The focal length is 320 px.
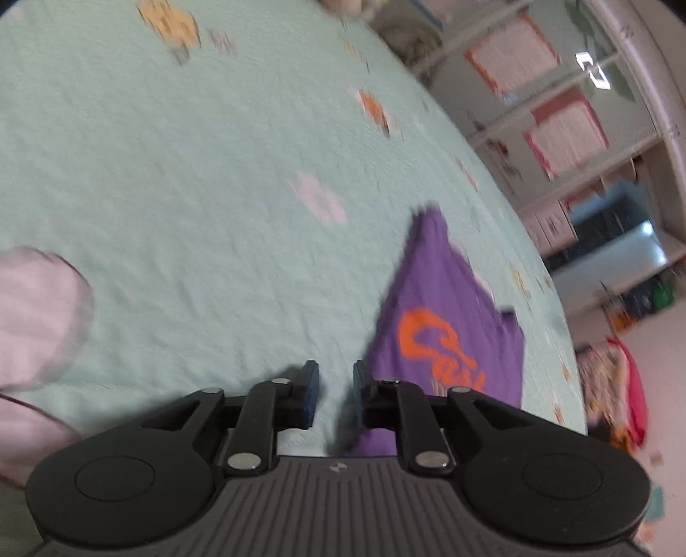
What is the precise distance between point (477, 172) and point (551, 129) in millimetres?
1367

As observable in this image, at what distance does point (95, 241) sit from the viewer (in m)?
0.110

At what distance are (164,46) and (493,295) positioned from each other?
588mm

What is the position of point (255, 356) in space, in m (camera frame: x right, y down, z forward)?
(-0.041, 0.033, 0.153)

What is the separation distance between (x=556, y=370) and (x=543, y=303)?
1.055ft

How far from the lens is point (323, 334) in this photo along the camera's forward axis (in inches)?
7.58

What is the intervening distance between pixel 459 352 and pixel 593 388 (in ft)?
6.030

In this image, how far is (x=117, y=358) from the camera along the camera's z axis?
0.337 feet

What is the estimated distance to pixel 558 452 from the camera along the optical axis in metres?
0.053

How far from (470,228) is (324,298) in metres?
0.494

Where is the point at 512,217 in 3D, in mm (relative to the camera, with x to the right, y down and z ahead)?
(792, -335, 1279)

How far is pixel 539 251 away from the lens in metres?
2.294

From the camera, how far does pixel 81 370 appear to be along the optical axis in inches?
3.49

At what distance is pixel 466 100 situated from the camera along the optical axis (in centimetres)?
187.5

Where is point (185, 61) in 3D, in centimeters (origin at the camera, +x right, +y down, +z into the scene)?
(-13.4, -20.2, 20.2)

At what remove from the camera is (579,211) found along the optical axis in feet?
7.031

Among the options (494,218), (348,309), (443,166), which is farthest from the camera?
(494,218)

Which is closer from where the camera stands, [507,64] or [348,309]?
[348,309]

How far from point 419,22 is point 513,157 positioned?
1.220 m

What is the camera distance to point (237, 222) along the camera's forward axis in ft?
0.588

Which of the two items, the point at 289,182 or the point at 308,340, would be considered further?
the point at 289,182

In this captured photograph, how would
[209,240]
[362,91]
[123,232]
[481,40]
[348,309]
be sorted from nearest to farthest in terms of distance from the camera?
1. [123,232]
2. [209,240]
3. [348,309]
4. [362,91]
5. [481,40]

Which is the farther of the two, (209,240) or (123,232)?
(209,240)
